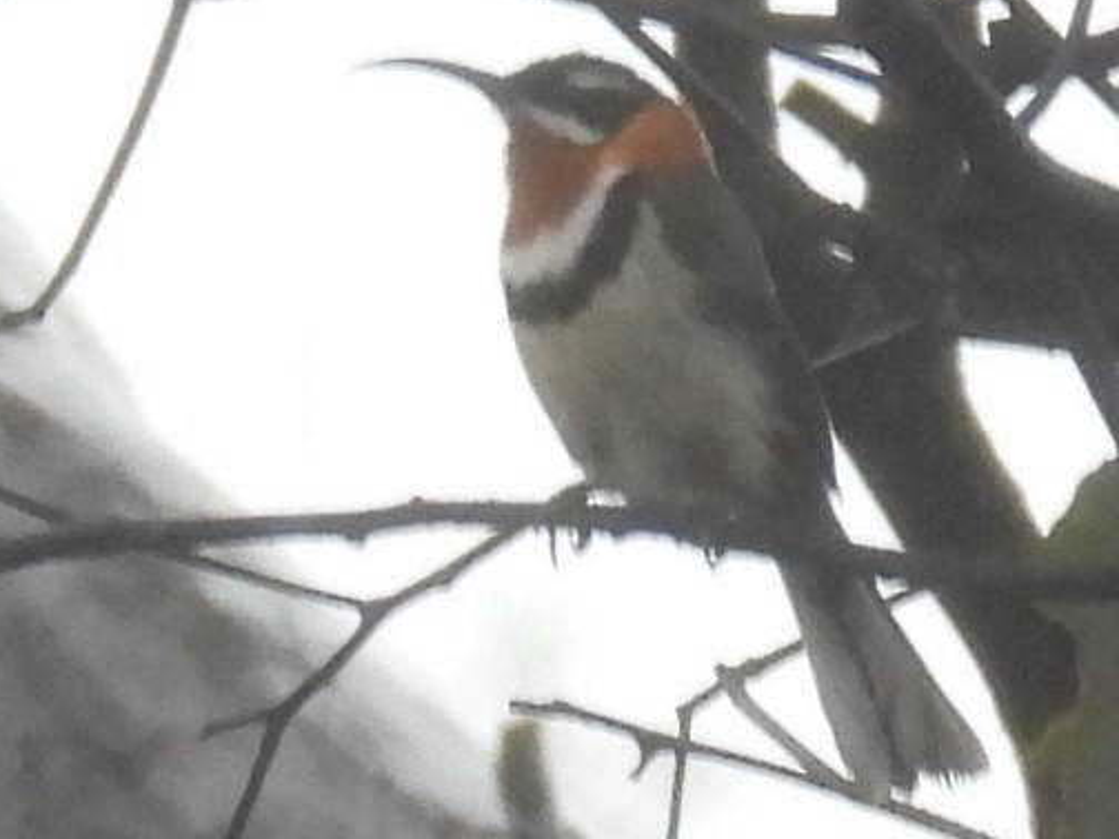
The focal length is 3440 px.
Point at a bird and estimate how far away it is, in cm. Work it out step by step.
Position in the image: (691, 373)
Edges: (518, 74), (924, 773)
Size in pixels = sqrt((924 - 518)^2 + (773 - 74)^2) = 808 px
Physical size: about 12.4 cm
Distance = focal length * physical size / size in pixels = 3440 * 12.4 / 808 = 52.8 cm
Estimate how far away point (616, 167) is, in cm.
55.2
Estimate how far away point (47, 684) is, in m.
0.424
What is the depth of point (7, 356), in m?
0.471
